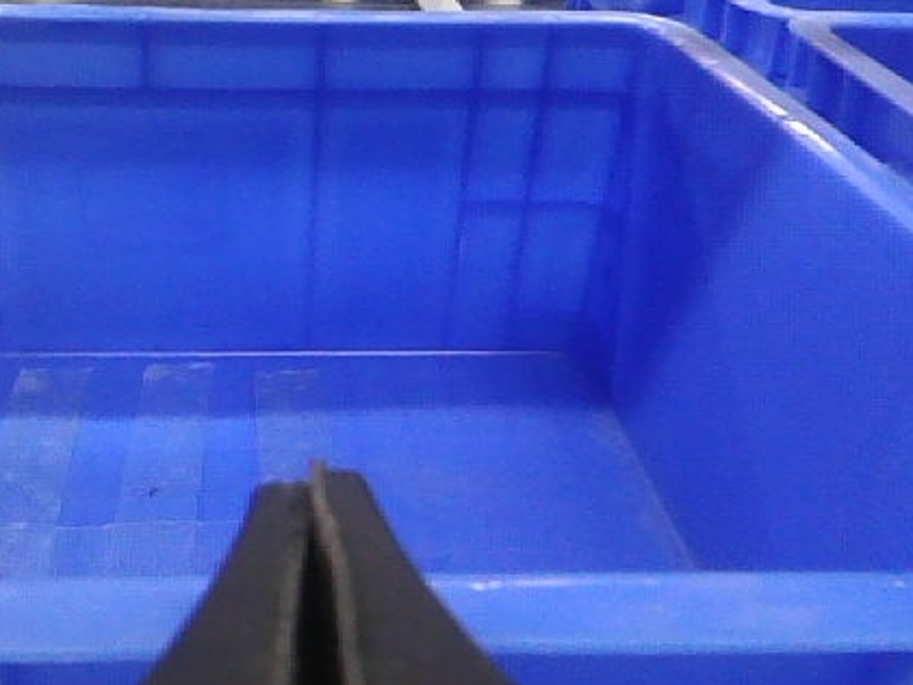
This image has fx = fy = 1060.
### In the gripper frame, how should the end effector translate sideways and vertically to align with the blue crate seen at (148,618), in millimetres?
21 millimetres left, then 22 millimetres down

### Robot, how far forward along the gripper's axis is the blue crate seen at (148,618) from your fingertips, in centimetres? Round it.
~2 centimetres

